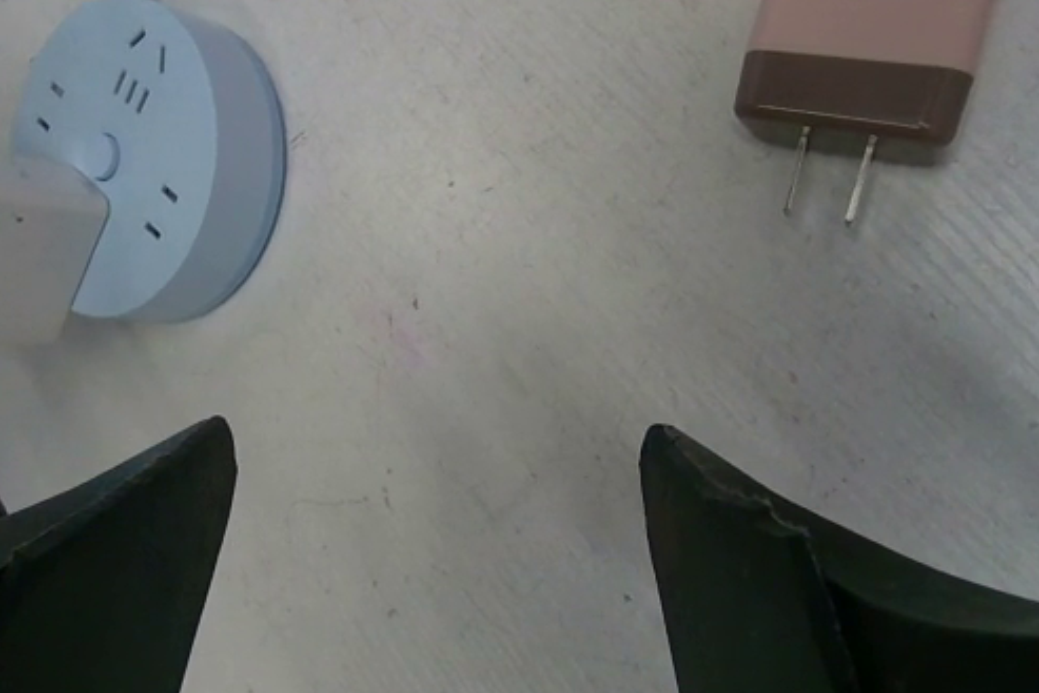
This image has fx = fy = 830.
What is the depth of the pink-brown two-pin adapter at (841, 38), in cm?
15.1
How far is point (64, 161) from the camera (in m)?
0.265
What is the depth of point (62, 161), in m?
0.266
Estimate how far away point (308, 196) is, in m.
0.253
